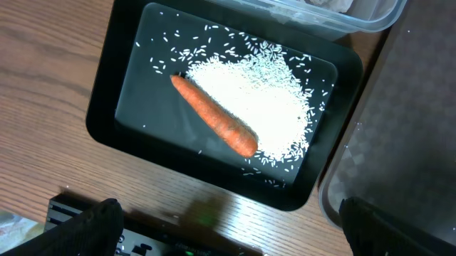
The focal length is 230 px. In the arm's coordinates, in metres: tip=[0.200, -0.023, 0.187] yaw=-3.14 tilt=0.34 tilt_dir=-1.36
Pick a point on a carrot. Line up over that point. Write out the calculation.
Carrot: at (236, 136)
Spot straight below the gripper: (239, 139)
Gap right in the picture ≈ -0.004 m
Gap up in the picture ≈ 0.003 m
Picture right, in the arm's axes = (cos(yaw), sin(yaw)) = (cos(-3.14), sin(-3.14)) = (-1.000, -0.002)
Picture up, in the arm's axes = (-sin(yaw), cos(yaw)) = (0.002, -1.000)
Move = gap right × picture right + gap up × picture up = -0.004 × (-1.000, -0.002) + 0.003 × (0.002, -1.000) = (0.004, -0.003) m
Target = tip + move = (0.200, -0.023) + (0.004, -0.003) = (0.204, -0.026) m
Length of the move = √(0.004² + (-0.003)²) = 0.005 m
Lined up already (within 0.02 m)? 0.005 < 0.02, so yes
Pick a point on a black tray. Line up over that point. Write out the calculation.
Black tray: at (137, 116)
Spot straight below the gripper: (239, 139)
Gap right in the picture ≈ -0.135 m
Gap up in the picture ≈ 0.021 m
Picture right, in the arm's axes = (cos(yaw), sin(yaw)) = (cos(-3.14), sin(-3.14)) = (-1.000, -0.002)
Picture up, in the arm's axes = (-sin(yaw), cos(yaw)) = (0.002, -1.000)
Move = gap right × picture right + gap up × picture up = -0.135 × (-1.000, -0.002) + 0.021 × (0.002, -1.000) = (0.135, -0.021) m
Target = tip + move = (0.200, -0.023) + (0.135, -0.021) = (0.335, -0.044) m
Length of the move = √(0.135² + (-0.021)²) = 0.137 m
Lined up already (within 0.02 m)? 0.137 ≥ 0.02, so no
